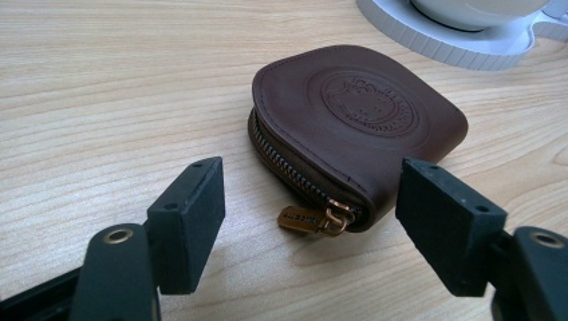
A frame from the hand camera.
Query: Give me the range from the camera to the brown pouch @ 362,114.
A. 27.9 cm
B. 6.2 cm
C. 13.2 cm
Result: C
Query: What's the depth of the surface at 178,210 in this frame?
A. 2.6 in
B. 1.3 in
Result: A
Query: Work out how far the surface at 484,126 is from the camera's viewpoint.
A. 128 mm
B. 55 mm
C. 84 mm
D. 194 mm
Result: D
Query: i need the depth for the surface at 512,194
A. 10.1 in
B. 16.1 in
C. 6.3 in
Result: C
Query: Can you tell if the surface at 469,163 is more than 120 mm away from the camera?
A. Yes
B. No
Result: A
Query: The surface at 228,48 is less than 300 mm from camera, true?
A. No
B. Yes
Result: B
